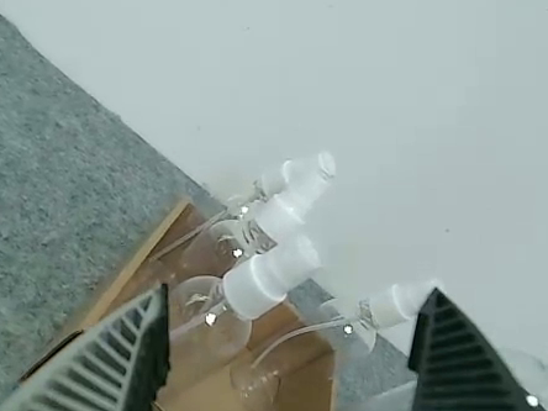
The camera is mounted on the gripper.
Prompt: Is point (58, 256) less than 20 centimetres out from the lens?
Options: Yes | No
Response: No

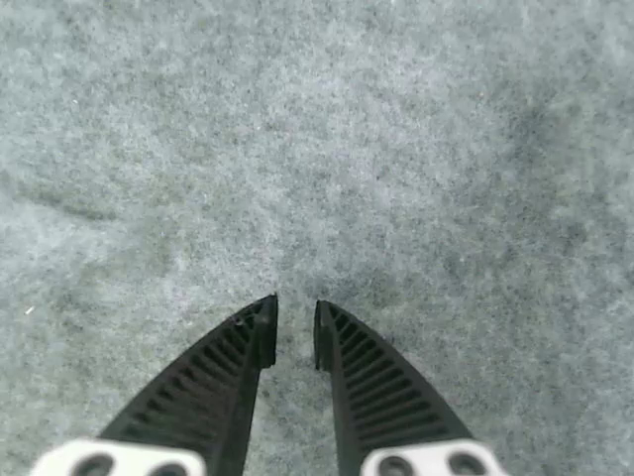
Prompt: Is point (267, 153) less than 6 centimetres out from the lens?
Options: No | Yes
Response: No

